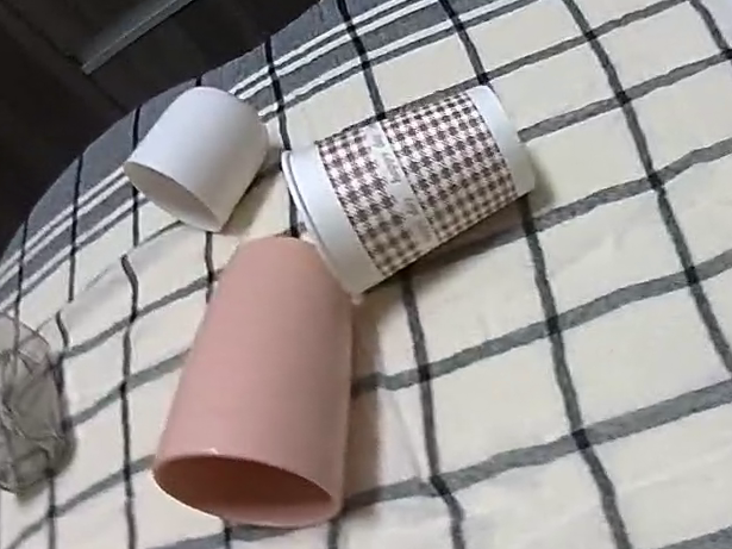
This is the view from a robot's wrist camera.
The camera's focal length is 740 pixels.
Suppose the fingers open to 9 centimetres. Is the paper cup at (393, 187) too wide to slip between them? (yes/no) no
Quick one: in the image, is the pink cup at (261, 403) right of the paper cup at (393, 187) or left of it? left
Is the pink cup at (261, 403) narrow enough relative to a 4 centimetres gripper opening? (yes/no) no
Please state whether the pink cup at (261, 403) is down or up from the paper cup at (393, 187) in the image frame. down
